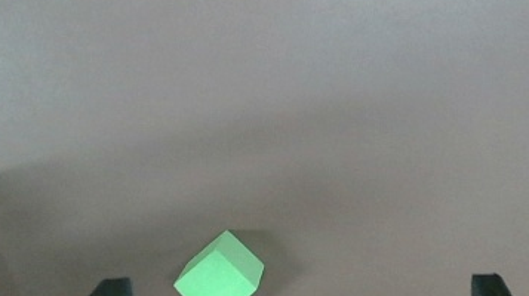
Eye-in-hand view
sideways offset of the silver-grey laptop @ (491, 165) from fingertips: no silver-grey laptop visible
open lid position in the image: no open lid in this image
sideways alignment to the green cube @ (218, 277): left: 11.0 cm
